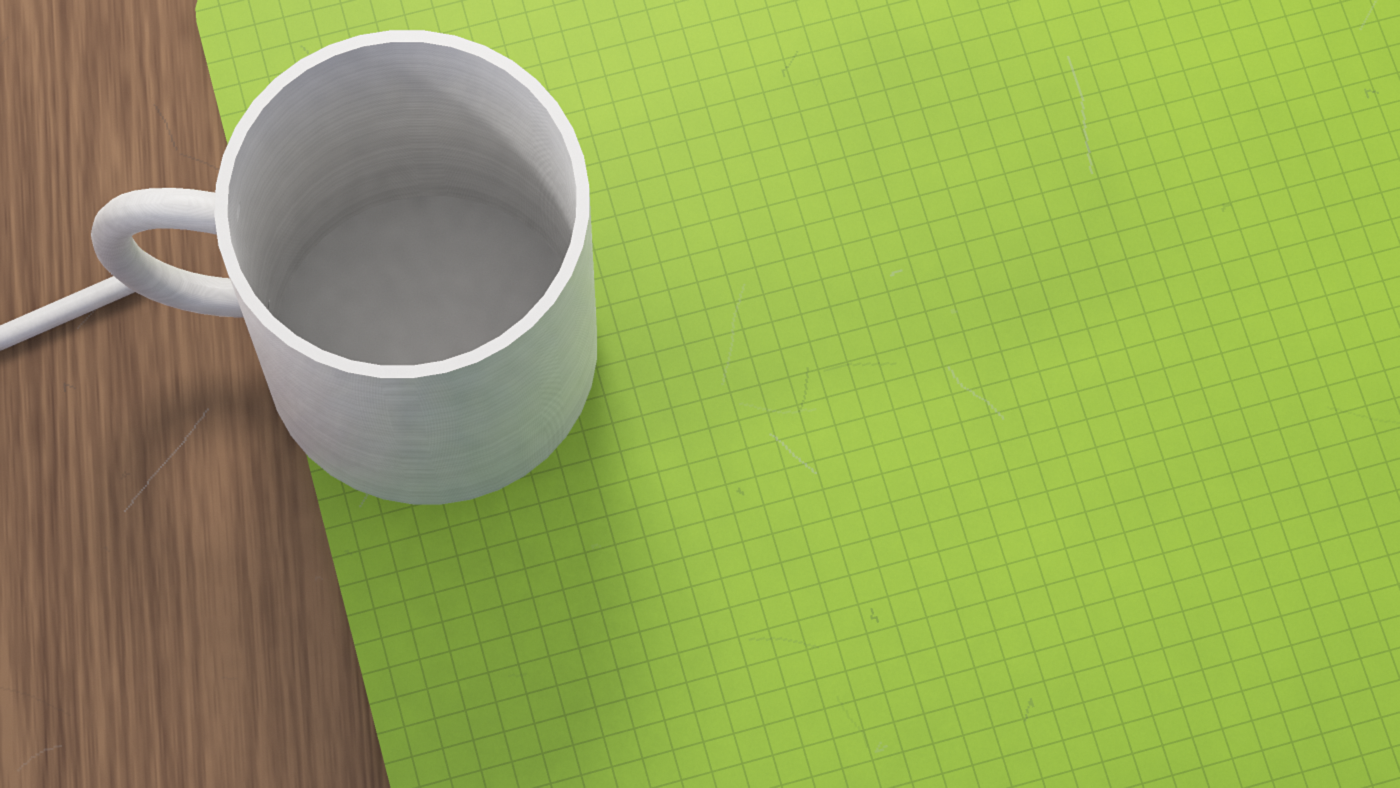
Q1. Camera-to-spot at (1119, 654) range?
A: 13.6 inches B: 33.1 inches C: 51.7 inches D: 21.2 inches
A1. B

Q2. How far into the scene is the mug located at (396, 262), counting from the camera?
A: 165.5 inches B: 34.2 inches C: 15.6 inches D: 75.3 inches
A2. B

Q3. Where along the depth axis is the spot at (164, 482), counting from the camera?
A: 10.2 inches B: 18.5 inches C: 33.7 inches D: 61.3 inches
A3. C

